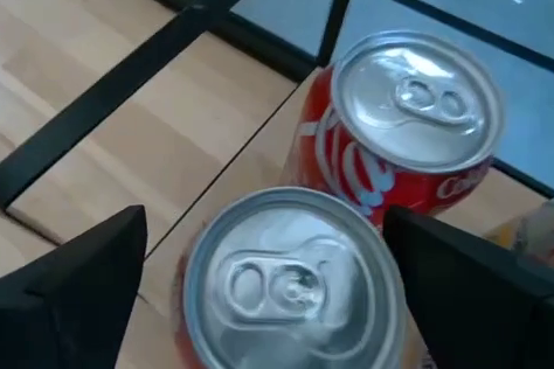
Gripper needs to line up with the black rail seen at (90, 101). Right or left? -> left
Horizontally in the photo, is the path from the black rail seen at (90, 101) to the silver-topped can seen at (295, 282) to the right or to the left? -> right
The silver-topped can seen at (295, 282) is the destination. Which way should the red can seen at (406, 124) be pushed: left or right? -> left
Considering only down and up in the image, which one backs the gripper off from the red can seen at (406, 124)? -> down
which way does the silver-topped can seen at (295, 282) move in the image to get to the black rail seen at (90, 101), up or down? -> up
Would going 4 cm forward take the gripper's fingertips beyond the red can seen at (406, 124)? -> yes
